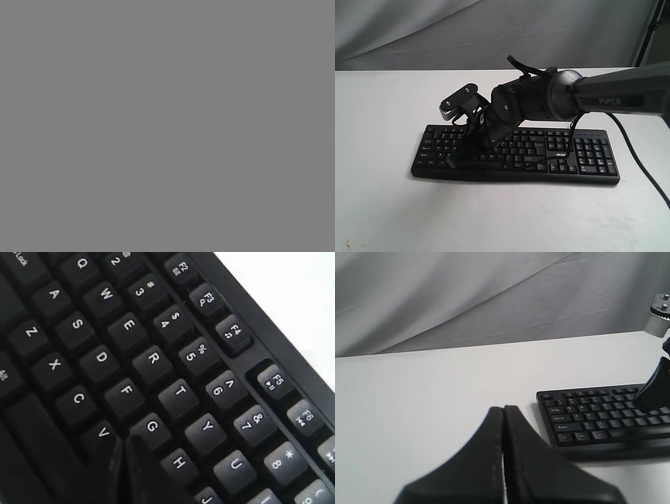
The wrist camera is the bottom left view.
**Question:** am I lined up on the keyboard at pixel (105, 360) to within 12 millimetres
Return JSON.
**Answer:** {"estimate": false}

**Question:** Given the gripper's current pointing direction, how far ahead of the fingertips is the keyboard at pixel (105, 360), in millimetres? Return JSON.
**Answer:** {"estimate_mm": 48}

